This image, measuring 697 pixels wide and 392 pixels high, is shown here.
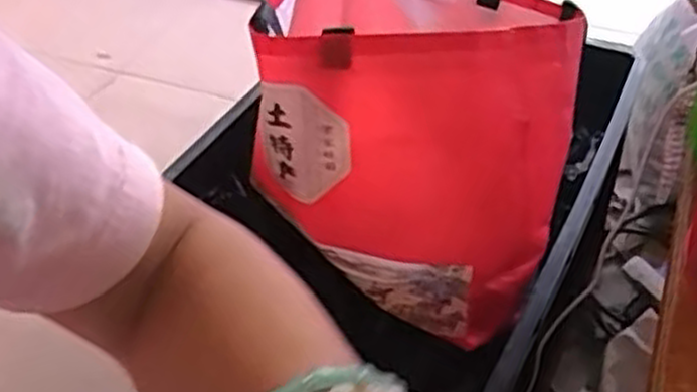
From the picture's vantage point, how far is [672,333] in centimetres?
32.4

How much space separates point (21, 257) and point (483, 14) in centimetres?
67.2

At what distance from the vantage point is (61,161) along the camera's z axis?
25.5 centimetres

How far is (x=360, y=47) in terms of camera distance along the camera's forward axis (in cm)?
62.5

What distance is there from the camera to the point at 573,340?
3.419ft

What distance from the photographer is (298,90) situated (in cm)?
63.0

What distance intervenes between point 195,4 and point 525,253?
4.337 feet

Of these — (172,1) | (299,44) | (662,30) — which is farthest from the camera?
(172,1)

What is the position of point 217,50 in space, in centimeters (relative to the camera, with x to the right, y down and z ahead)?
(-29.7, -33.4, 185.2)

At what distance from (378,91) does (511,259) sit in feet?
0.675

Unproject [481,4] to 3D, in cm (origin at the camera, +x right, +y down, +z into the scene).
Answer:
(14.1, -20.4, 83.7)

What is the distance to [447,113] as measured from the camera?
64.1cm

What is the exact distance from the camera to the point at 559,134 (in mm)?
721

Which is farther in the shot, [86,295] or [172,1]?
[172,1]

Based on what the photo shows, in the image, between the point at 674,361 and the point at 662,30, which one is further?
the point at 662,30

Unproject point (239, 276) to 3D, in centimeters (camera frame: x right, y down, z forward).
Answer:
(-3.7, 2.7, 28.2)

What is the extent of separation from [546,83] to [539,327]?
222 mm

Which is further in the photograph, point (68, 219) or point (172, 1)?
point (172, 1)

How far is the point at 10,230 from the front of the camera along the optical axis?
0.240 m

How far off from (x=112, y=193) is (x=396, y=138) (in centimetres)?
39.8

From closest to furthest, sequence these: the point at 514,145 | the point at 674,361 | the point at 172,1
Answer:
the point at 674,361, the point at 514,145, the point at 172,1

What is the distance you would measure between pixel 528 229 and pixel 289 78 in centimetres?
26.1

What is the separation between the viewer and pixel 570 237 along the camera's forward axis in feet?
2.496
